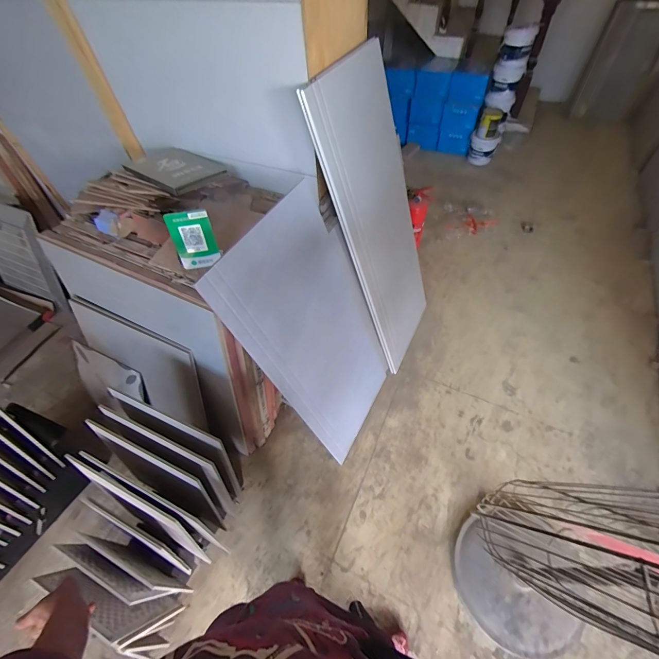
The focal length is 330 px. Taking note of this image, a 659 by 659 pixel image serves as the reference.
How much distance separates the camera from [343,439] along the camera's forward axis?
55.64 inches

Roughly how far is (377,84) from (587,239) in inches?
76.28

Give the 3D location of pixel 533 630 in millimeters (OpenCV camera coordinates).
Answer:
(650, 961, 1046)

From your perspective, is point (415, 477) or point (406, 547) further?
point (415, 477)

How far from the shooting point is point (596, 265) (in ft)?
6.68

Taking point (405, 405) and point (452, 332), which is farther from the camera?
point (452, 332)

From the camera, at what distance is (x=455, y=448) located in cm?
146.4

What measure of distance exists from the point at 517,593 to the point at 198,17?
2.18 m

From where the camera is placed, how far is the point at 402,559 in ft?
3.97

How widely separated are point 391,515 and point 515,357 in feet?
3.24

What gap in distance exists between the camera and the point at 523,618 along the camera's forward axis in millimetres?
1057

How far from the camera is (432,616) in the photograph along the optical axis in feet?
3.67

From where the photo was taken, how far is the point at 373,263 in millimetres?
1282

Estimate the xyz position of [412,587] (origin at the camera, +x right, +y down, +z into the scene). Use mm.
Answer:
(294, 918, 1165)

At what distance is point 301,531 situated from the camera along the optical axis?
4.253ft

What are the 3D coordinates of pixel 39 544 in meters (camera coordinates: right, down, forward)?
(-1.240, 0.921, 1.404)

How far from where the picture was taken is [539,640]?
1039 mm

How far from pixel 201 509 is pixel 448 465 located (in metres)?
1.01

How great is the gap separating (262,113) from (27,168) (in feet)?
3.02

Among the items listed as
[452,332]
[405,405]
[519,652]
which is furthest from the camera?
[452,332]

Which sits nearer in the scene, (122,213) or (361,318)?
(122,213)

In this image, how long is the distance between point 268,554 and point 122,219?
51.64 inches

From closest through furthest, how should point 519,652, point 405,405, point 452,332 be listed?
point 519,652 → point 405,405 → point 452,332
